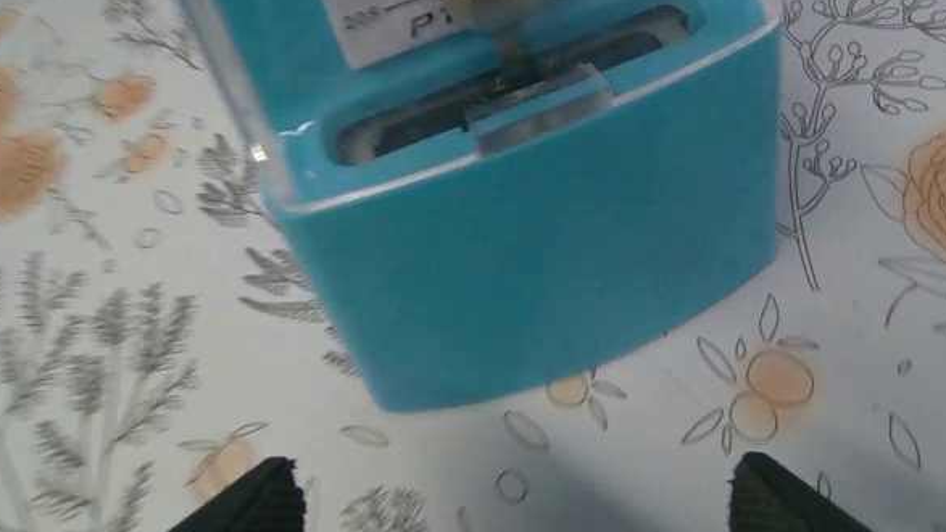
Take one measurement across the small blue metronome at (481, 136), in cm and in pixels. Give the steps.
Real size ≈ 8.4 cm
Endpoints: (245, 136), (775, 136)
Size in the image = 775 − 245 = 530 px
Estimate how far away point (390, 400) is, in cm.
13.8
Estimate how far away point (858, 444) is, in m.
0.130
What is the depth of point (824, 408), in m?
0.134
